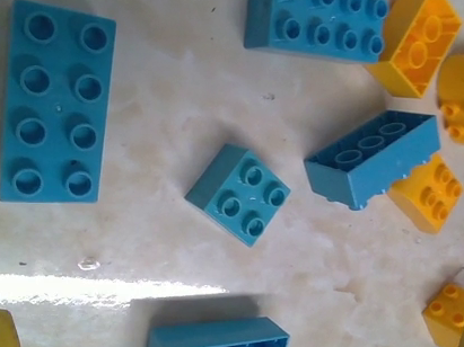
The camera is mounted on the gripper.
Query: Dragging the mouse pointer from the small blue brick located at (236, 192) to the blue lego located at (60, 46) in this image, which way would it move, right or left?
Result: left
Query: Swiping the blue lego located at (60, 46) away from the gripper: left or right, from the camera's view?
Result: left
